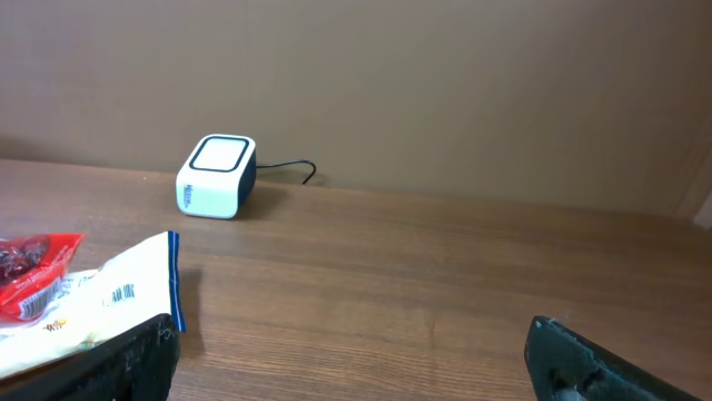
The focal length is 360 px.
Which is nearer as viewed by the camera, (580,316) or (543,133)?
(580,316)

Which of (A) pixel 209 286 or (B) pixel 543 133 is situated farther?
(B) pixel 543 133

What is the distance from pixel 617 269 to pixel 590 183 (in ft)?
0.629

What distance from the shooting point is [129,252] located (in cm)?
36.3

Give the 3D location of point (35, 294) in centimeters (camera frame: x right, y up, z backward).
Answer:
(-25.1, -7.5, -28.3)

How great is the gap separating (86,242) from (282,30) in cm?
39.2

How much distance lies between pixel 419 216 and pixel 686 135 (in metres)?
0.431

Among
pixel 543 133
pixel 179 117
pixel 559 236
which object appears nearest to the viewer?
pixel 559 236

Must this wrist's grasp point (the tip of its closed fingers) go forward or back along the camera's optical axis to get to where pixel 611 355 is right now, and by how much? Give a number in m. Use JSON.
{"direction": "back", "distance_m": 0.025}

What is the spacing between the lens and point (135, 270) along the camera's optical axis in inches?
13.13

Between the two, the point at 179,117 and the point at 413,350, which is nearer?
the point at 413,350

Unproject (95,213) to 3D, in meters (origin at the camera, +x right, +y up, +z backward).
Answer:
(-0.363, -0.020, -0.504)

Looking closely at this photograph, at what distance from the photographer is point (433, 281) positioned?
41.2cm

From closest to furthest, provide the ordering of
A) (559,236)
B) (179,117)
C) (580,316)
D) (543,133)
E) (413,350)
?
1. (413,350)
2. (580,316)
3. (559,236)
4. (543,133)
5. (179,117)

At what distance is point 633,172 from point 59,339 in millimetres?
764

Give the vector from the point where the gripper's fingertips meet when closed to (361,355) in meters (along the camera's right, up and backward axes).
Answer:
(0.007, -0.101, -0.218)

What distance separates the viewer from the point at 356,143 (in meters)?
0.608

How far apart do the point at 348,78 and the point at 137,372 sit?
0.539 meters

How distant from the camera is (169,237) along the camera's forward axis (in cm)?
37.8

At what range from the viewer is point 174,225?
1.595 ft

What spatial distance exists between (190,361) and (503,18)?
564mm

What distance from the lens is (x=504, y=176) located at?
0.609m

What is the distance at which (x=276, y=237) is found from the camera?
1.560 ft

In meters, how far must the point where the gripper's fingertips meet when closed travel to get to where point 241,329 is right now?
0.272

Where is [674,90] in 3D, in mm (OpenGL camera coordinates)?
(474, 160, -527)

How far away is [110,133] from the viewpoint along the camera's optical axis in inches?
25.31

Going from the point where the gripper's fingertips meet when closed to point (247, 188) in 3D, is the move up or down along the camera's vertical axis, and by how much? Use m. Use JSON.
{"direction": "up", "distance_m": 0.050}
